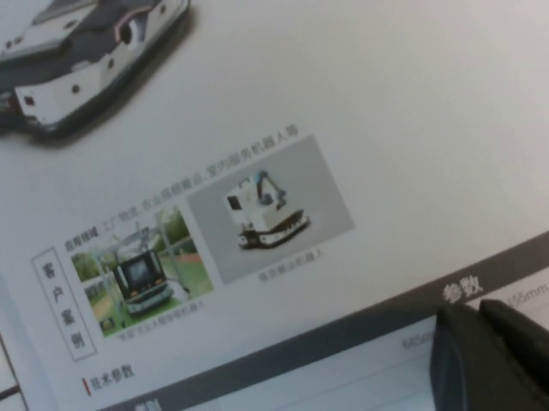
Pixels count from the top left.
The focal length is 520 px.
- the book near x=343, y=128 z distance from camera: 13.6 centimetres
- the spot at pixel x=432, y=151 depth value: 12.9 centimetres
- more distant: the spot at pixel x=434, y=294 or the spot at pixel x=494, y=314: the spot at pixel x=434, y=294
